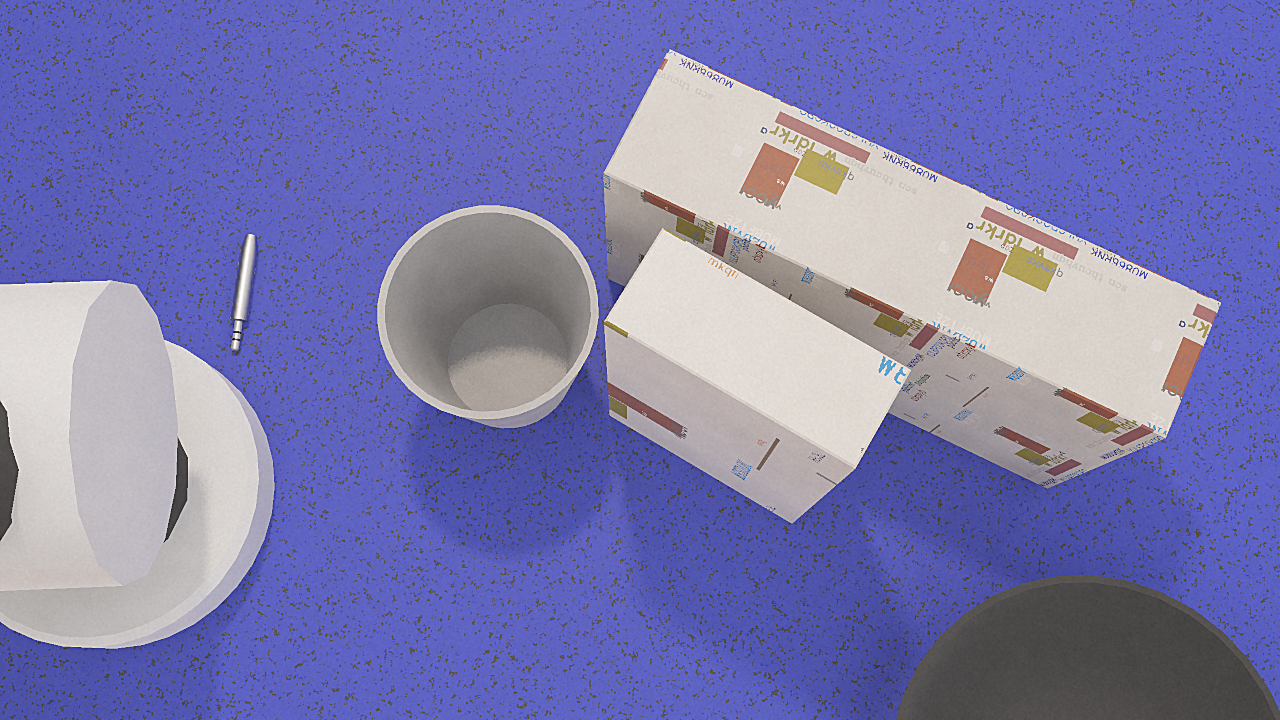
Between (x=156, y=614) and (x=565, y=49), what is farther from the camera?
(x=565, y=49)

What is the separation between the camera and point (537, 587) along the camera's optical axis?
0.610 meters

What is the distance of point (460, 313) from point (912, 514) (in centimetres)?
22.4

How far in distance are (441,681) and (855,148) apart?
0.291 metres

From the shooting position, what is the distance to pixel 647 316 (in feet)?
1.500

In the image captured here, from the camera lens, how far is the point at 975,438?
1.971ft

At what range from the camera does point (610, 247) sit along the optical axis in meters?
0.591

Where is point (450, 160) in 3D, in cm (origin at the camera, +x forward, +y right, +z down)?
(65.4, -9.0, -9.5)

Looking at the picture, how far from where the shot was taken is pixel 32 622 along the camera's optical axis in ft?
1.872

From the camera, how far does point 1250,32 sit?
67.3 cm

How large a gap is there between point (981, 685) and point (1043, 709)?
0.030m

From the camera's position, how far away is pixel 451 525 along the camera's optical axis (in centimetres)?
61.6

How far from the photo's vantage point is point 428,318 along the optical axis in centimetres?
59.3

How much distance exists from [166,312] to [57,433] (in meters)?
0.228

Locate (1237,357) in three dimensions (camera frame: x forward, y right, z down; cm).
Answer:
(63.7, 27.8, -0.1)

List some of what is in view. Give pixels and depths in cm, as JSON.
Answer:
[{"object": "cup", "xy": [488, 315], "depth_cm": 63.3}]
